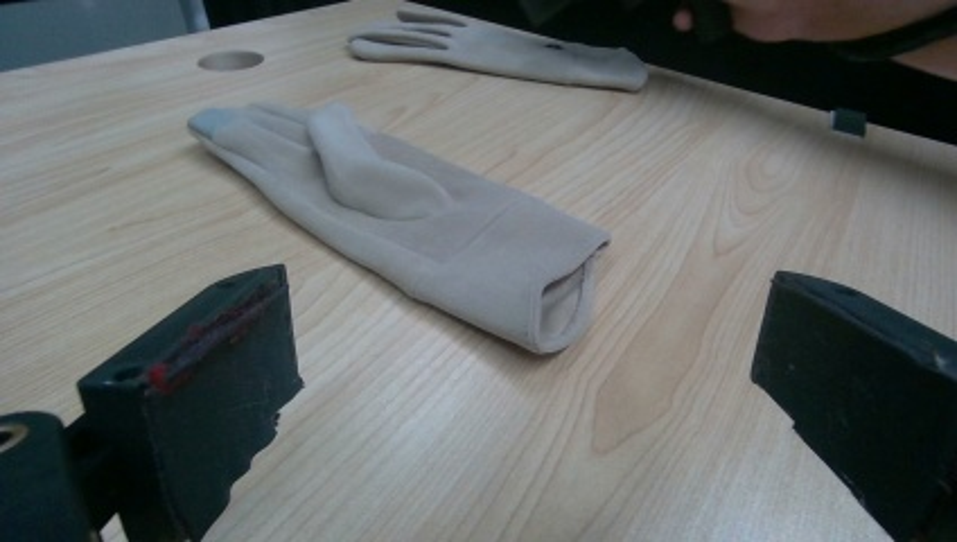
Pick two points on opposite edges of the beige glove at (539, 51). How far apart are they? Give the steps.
Real span ≈ 23.8 cm
Edges: (363, 29), (643, 64)
Span in pixels = √((643 - 363)² + (64 - 29)²) = 282 px
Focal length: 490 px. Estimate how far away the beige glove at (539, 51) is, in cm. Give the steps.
Depth = focal length · real span / span in pixels = 490 · 23.8 / 282 = 41.4 cm
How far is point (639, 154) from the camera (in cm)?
30.6
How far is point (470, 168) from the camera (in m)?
0.283
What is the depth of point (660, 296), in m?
0.209
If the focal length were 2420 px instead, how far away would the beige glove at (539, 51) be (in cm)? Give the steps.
Depth = focal length · real span / span in pixels = 2420 · 23.8 / 282 = 204.2 cm
